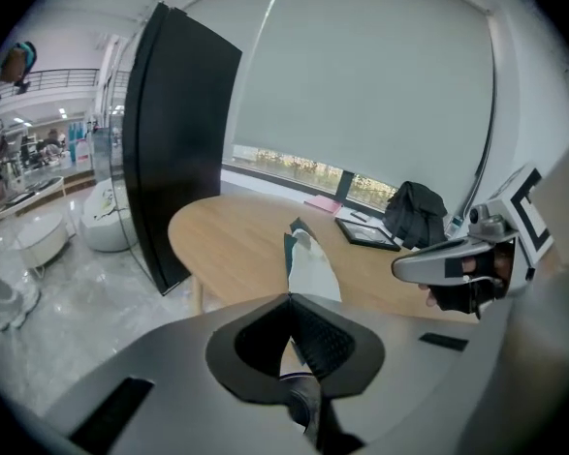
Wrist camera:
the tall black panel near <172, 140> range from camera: 35.4 centimeters
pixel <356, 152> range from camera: 74.0 centimeters
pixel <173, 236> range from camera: 25.8 centimeters
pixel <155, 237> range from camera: 42.7 centimeters
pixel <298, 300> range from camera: 9.7 centimeters
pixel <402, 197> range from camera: 66.5 centimeters
